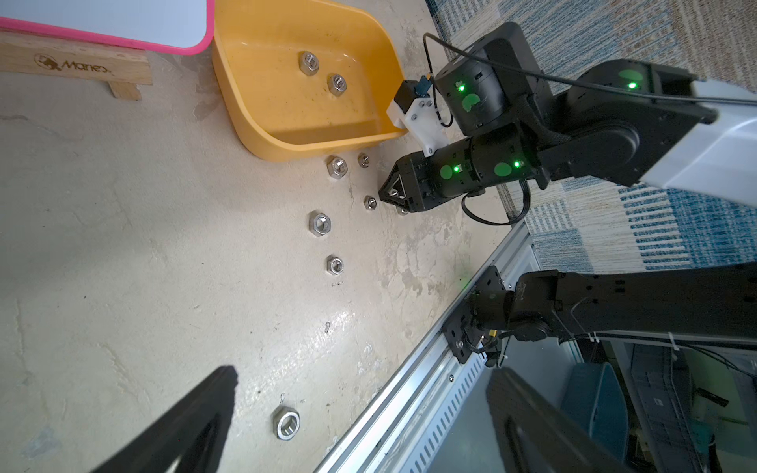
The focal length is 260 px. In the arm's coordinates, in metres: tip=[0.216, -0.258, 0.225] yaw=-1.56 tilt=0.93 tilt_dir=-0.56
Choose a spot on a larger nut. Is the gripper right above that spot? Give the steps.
Larger nut: pixel (287, 423)
Spot straight below the gripper: (240, 335)
Error right in the picture ≈ 0.053 m
Error up in the picture ≈ -0.082 m
Picture right, in the arm's axes = (cos(yaw), sin(yaw)) = (cos(-1.56), sin(-1.56)) = (0.011, -1.000)
Picture up, in the arm's axes = (-sin(yaw), cos(yaw)) = (1.000, 0.011)
Move = error right × picture right + error up × picture up = 0.053 × (0.011, -1.000) + (-0.082) × (1.000, 0.011) = (-0.081, -0.054) m
Goal = tip + move = (0.216, -0.258) + (-0.081, -0.054) = (0.135, -0.312) m
Length of the move = √((-0.081)² + (-0.054)²) = 0.097 m
Lined up (within 0.02 m)? 0.097 ≥ 0.02, so no
